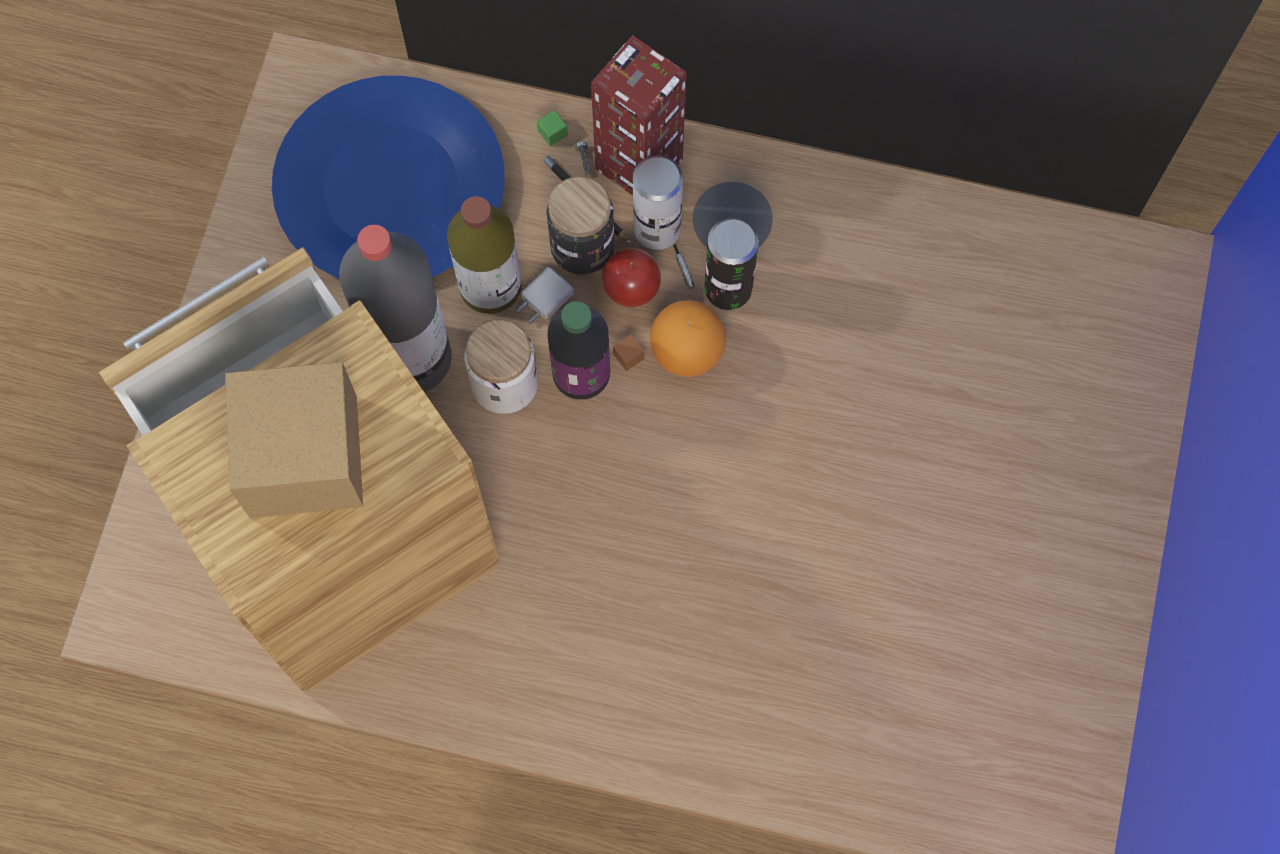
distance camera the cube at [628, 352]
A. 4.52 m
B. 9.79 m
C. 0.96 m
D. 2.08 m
D. 2.08 m
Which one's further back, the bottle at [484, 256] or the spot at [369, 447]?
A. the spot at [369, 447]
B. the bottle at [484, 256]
B. the bottle at [484, 256]
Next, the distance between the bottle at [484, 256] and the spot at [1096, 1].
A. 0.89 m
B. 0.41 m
A. 0.89 m
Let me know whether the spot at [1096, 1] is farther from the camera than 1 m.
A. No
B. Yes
B. Yes
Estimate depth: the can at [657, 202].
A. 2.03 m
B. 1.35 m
A. 2.03 m
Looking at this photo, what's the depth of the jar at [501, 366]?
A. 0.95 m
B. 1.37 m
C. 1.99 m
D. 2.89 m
C. 1.99 m
